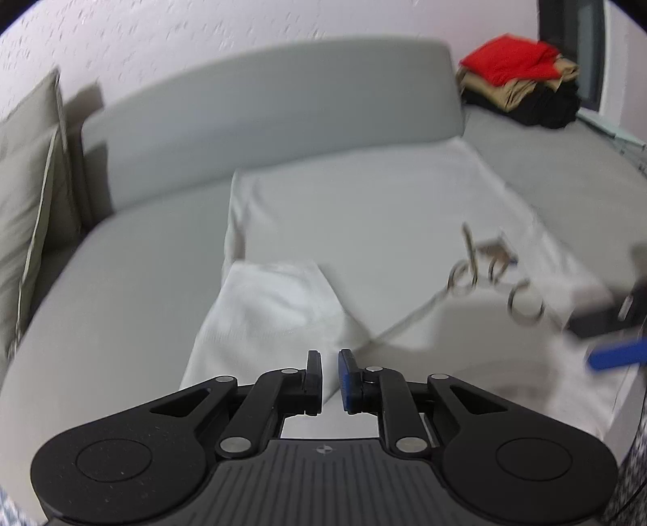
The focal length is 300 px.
> So how far away from us is the spot at (427, 173) in this picture? Answer in millimetres. A rough figure will do. Just the number.
417
> is the camera less than 740 mm away from the spot at (341, 221)
Reply YES or NO.
YES
> How far is the spot at (156, 67) from where the picture was taken? Answer in millimetres. A rough figure will do. Just the number.
469
> Which one is farther, camera-wise: the spot at (161, 94) or the spot at (127, 285)?
spot at (161, 94)
> What's the depth to the spot at (187, 186)? Answer in millimetres. A rough figure will do. Just the number.
521
